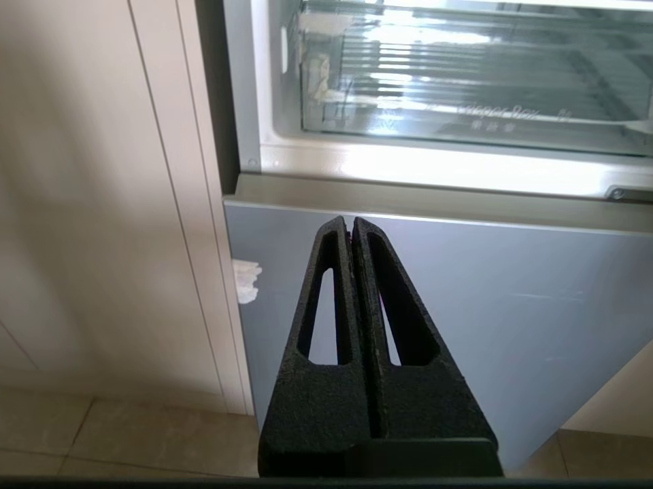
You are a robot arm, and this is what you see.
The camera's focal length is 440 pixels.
| the surface at 85,168 camera depth | 61.2 cm |
| camera-nearest of the fridge drawer located at 475,95 and the surface at 134,458 | The fridge drawer located at 475,95 |
| the surface at 17,127 z distance from camera | 56.8 cm |
| line length the surface at 85,168 to the fridge drawer located at 475,95 | 52.5 cm |
| the surface at 620,168 depth (from camera) | 54.4 cm |
| the surface at 10,390 range from camera | 114.7 cm |
| the surface at 192,80 z distance from camera | 50.8 cm |
| the surface at 462,267–the surface at 192,80 distance | 40.9 cm |
